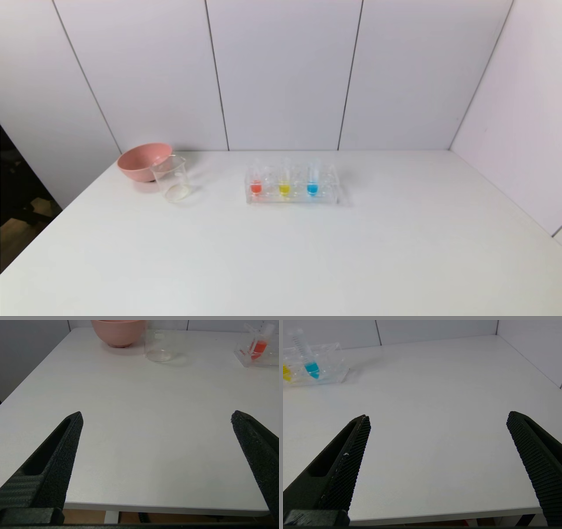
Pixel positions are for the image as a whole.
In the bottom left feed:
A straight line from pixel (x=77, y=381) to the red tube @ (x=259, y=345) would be 42.1 cm long.
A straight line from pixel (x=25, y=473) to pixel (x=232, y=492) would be 22.4 cm long.
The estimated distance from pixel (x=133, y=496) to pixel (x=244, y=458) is 16.2 cm.
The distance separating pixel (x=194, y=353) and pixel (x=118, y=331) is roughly 20.3 cm.
